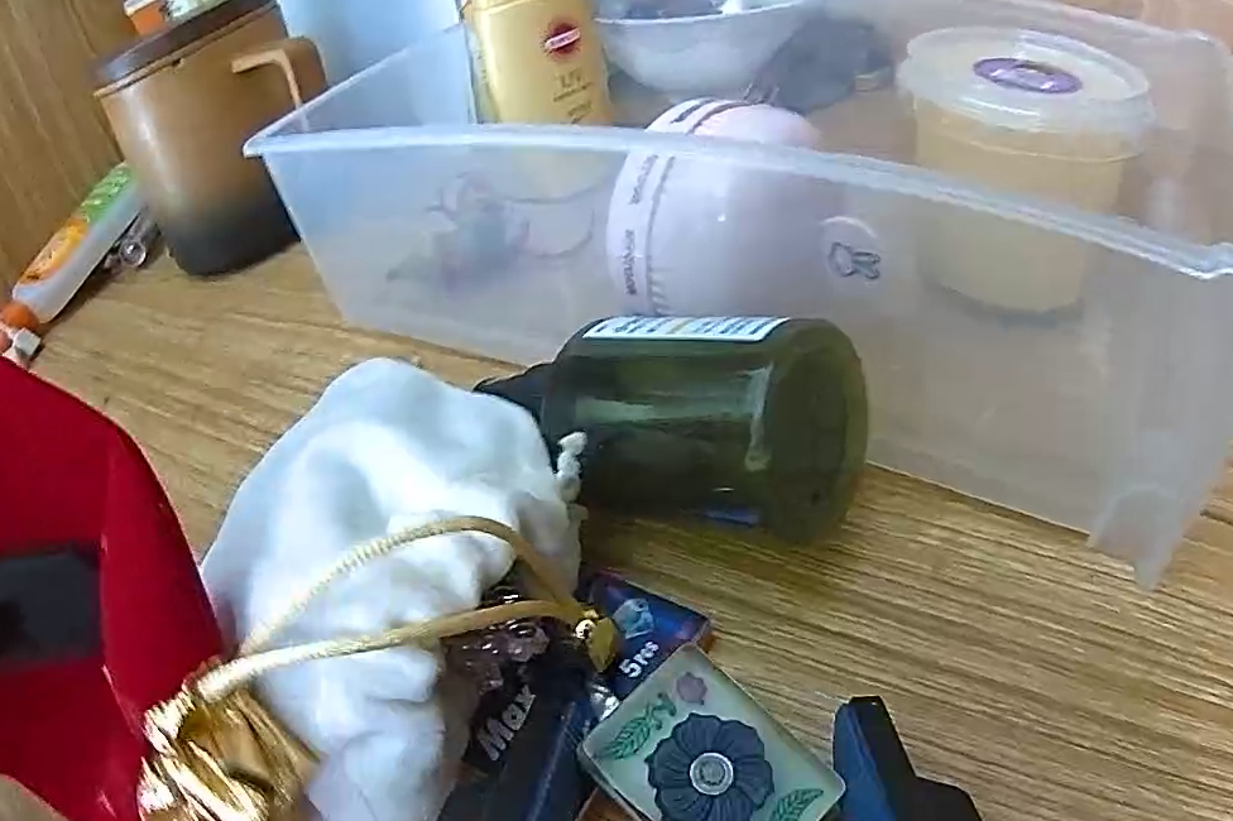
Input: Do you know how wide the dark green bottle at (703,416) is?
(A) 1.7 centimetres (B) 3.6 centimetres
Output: (B)
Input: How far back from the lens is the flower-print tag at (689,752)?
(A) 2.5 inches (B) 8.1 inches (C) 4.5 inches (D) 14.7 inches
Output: (C)
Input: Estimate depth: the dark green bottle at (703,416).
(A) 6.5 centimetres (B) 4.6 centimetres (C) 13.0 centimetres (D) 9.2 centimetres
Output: (C)
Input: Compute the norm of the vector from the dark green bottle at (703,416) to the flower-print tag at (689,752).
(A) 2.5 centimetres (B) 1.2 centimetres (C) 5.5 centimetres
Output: (C)
